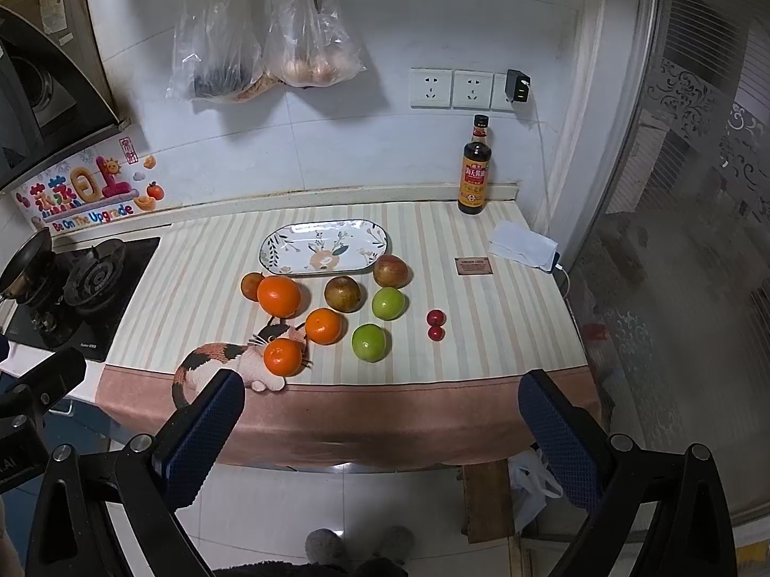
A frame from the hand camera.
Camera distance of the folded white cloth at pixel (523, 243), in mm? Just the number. 671
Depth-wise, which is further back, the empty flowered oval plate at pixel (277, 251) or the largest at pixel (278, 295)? empty flowered oval plate
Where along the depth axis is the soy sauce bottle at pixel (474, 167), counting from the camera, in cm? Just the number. 67.2
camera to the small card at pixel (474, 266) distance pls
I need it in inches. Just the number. 26.0
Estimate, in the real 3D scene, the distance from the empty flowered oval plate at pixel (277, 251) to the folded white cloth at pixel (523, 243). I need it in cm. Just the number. 53.7
